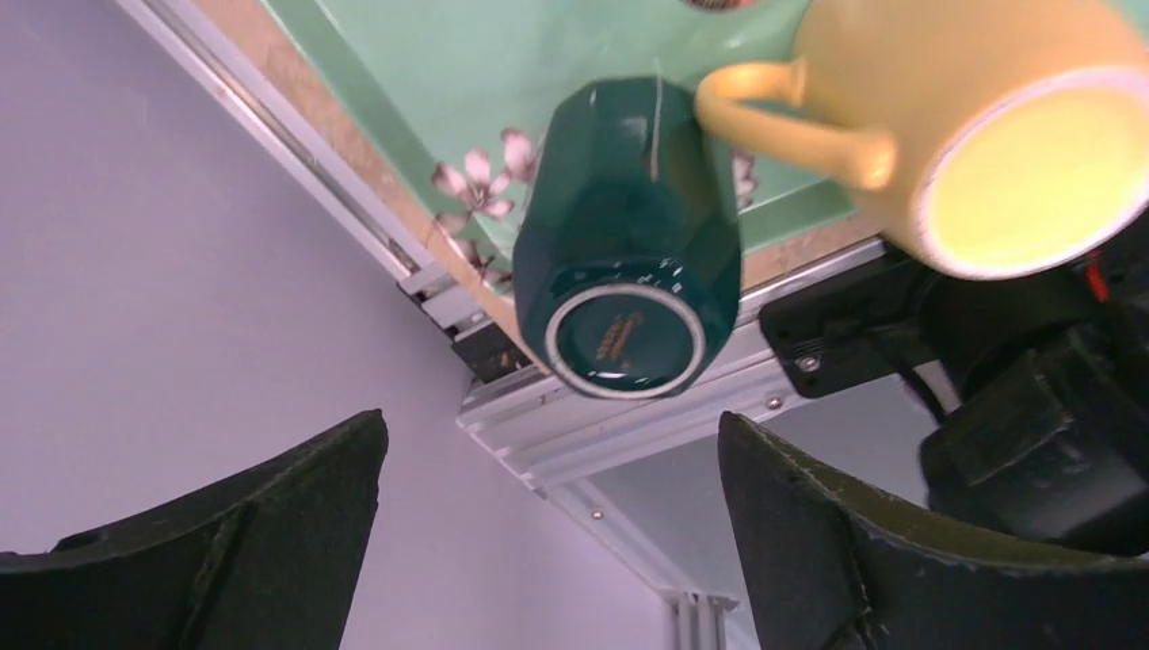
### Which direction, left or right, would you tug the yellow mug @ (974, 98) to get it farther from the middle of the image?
right

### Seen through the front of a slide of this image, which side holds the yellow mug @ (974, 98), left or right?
right

